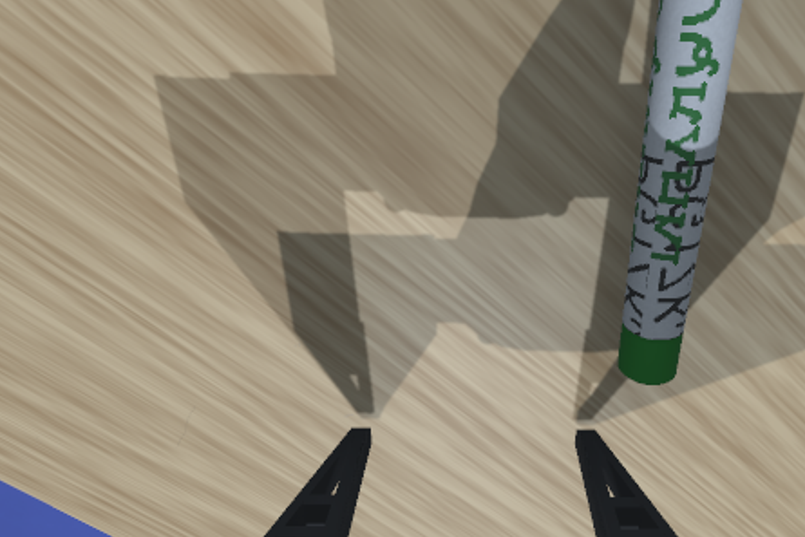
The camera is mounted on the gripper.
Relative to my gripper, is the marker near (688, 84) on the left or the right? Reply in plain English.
I'm going with right.
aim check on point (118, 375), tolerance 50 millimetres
no
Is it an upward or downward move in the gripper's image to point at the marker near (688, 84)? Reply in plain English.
The gripper should go up.
